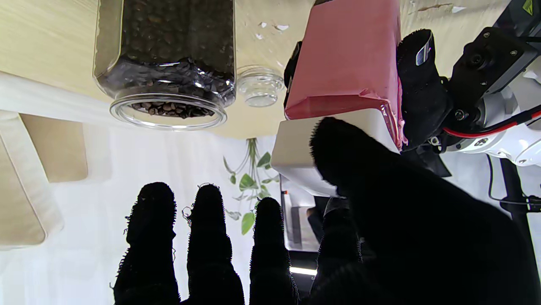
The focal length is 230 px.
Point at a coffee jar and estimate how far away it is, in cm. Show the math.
Pixel: (164, 55)
Opposite edges: (94, 65), (235, 65)
Span in pixels = 235 - 94 = 141 px
Physical span ~ 10.9 cm
Distance from the camera = focal length * physical span / span in pixels = 230 * 10.9 / 141 = 17.8 cm
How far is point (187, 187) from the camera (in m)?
0.681
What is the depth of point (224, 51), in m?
0.192
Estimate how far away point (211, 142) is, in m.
0.851
